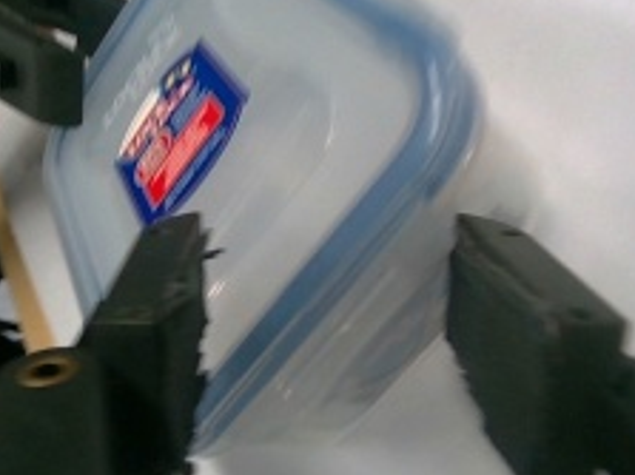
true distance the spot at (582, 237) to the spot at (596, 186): 1.2 centimetres.
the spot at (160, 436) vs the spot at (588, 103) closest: The spot at (160, 436).
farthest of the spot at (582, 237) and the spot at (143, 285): The spot at (582, 237).
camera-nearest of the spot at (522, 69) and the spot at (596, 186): The spot at (596, 186).
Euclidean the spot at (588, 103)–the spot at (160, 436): 12.1 centimetres.
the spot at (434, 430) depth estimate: 13.7 centimetres.
